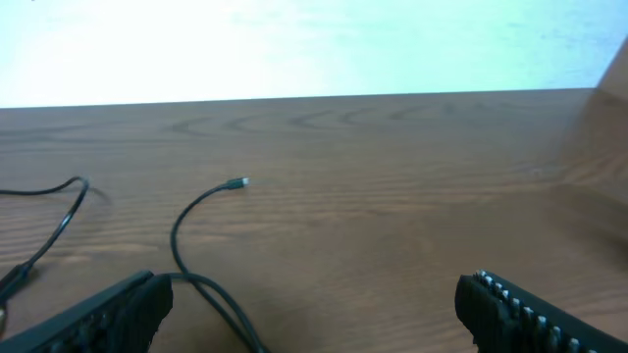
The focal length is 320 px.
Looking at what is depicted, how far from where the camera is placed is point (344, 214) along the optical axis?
0.393 metres

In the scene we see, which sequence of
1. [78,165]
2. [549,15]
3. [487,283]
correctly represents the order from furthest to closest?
1. [549,15]
2. [78,165]
3. [487,283]

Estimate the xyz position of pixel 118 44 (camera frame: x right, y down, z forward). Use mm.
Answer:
(-320, -214, 508)

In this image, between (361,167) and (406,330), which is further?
(361,167)

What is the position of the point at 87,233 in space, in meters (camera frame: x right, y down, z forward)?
(-0.241, 0.060, 0.333)

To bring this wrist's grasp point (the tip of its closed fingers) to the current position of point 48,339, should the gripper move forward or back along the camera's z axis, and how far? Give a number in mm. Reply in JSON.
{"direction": "back", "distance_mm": 37}

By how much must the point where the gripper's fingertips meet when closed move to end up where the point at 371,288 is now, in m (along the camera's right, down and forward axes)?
(0.055, 0.076, 0.218)

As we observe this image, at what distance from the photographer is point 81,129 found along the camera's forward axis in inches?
19.07

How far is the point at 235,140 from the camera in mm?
499

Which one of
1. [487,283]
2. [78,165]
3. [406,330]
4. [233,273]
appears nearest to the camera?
[487,283]

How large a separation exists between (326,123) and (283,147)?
115mm

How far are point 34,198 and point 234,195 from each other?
0.225m

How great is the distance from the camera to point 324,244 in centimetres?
35.1

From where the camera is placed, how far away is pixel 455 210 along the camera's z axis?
41.7 cm

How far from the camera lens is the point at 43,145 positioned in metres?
0.445

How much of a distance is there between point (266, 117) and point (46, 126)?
13.30 inches

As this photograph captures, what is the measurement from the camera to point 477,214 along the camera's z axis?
41.6 centimetres

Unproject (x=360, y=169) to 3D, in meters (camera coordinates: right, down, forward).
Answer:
(0.064, -0.012, 0.470)

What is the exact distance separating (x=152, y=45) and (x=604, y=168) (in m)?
0.791

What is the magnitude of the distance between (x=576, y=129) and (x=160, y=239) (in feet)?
2.579

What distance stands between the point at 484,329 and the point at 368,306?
23.1cm

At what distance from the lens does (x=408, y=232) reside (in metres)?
0.377

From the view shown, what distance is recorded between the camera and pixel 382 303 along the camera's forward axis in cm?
30.1

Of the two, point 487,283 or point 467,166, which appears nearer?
point 487,283

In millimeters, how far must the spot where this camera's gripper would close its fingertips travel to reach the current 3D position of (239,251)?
255

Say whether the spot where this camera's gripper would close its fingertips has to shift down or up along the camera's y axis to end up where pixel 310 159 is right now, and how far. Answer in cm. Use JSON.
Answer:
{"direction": "up", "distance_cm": 6.0}

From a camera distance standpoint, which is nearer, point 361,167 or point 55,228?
point 55,228
